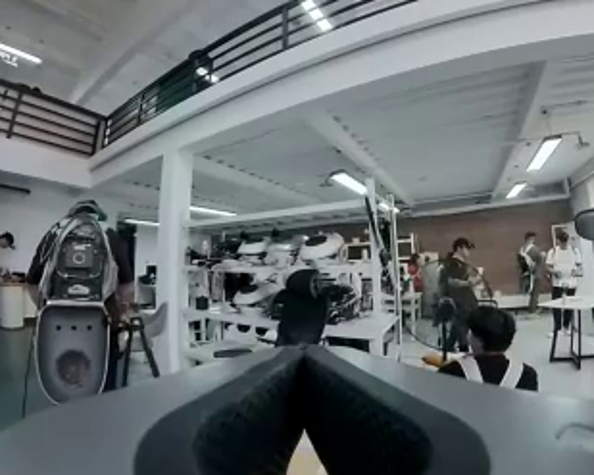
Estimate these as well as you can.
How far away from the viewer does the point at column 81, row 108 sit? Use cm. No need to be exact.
around 391 cm

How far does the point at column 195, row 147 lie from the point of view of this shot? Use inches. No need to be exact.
around 109 in

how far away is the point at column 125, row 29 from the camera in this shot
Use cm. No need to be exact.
around 421 cm

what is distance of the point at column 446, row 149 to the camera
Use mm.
around 3534 mm

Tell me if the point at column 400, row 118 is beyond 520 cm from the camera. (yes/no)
no

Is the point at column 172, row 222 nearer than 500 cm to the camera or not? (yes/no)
yes

